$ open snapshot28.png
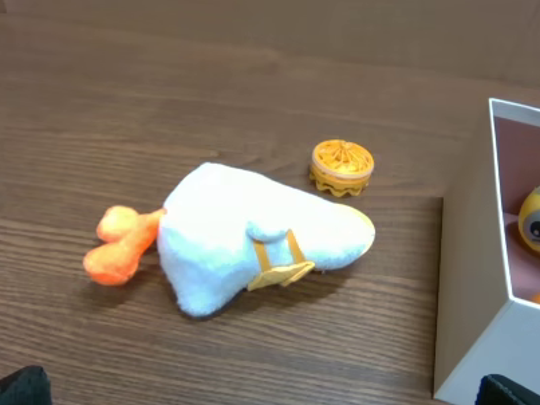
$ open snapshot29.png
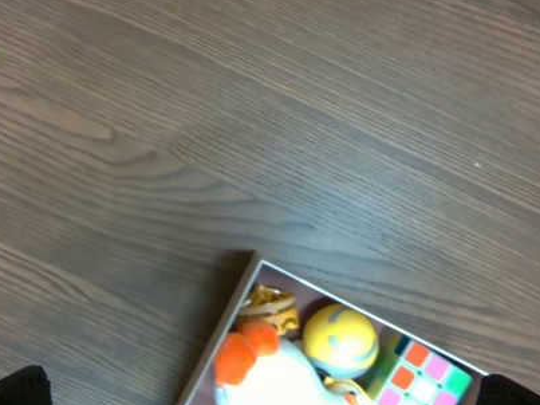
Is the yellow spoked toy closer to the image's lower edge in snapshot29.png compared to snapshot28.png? yes
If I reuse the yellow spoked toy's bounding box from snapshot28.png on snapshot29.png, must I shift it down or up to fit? down
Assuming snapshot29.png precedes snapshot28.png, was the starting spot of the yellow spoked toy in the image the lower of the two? yes
